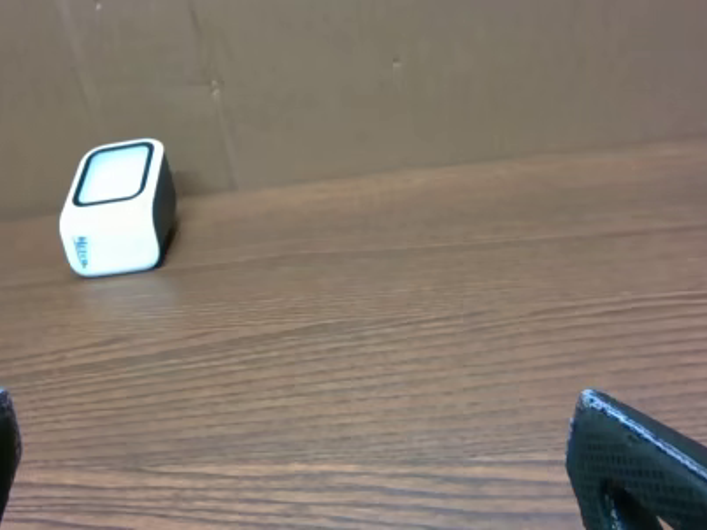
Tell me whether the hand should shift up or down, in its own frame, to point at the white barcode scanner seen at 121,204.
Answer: Down.
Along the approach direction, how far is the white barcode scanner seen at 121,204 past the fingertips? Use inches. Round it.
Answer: Roughly 16 inches.
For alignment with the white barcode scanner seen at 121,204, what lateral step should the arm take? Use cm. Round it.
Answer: Left 15 centimeters.
